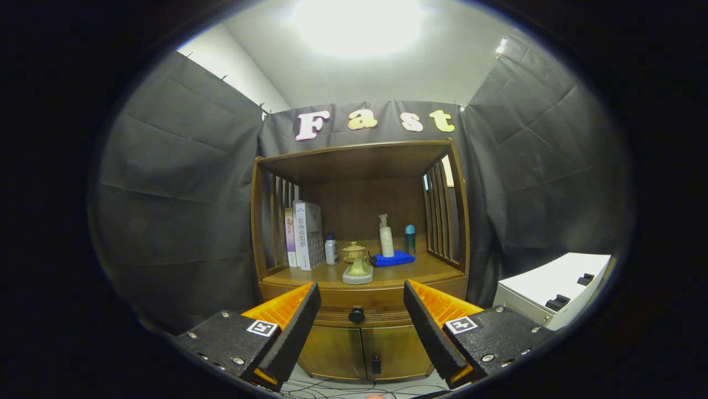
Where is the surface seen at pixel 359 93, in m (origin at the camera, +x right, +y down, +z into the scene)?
(0.072, -1.805, 2.259)

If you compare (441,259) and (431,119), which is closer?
(441,259)

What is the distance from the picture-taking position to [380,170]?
63.8cm

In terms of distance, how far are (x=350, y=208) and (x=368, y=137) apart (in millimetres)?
827

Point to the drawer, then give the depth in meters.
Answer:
(357, 317), 0.334 meters

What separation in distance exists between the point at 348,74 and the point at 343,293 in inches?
108.91

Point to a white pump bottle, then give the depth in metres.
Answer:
(386,237), 0.640 metres

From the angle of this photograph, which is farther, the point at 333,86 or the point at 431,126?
the point at 333,86

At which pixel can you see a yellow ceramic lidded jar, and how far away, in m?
(355, 252), 0.606 m

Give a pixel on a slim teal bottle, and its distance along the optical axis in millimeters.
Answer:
(410,240), 620 millimeters

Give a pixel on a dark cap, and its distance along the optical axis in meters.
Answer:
[331, 237], 0.618 meters

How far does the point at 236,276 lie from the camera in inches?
31.00

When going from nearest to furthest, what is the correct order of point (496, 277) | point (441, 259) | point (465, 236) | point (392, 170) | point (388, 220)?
point (465, 236) → point (441, 259) → point (392, 170) → point (388, 220) → point (496, 277)

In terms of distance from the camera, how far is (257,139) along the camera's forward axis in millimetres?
1236

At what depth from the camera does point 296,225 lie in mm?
583

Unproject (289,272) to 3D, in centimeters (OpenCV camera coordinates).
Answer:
(-20.7, 26.1, 50.8)

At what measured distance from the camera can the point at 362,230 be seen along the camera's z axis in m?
0.738

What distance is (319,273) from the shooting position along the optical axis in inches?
19.73

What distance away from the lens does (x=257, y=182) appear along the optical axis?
45.2cm

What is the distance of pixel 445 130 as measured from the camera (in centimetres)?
129.9

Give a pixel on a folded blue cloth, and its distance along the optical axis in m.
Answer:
(393, 258), 0.555 m

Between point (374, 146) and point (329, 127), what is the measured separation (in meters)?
1.106

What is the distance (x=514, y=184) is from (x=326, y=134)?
1406mm
